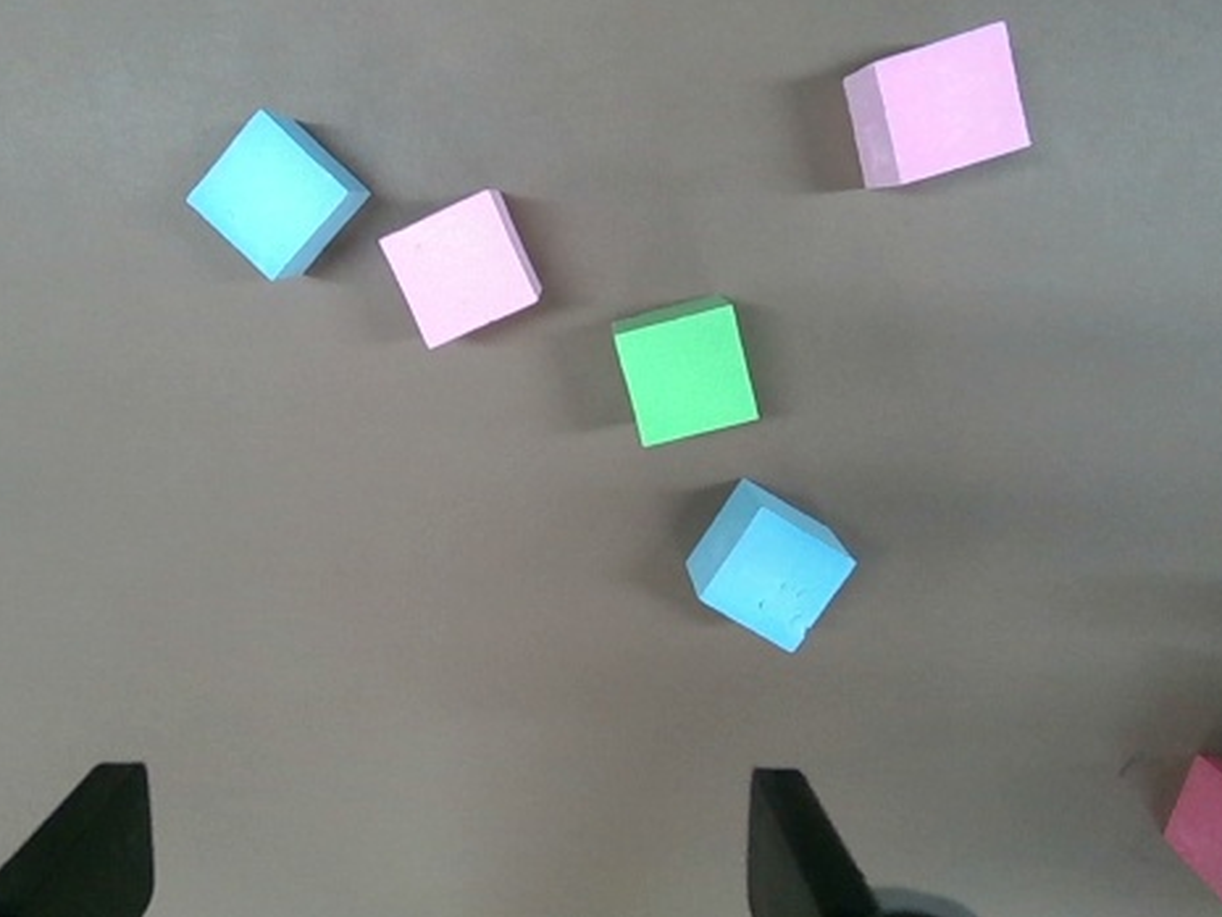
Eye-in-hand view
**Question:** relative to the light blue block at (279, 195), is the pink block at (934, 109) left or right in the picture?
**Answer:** Right.

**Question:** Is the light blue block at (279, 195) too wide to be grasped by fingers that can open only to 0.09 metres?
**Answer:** No.

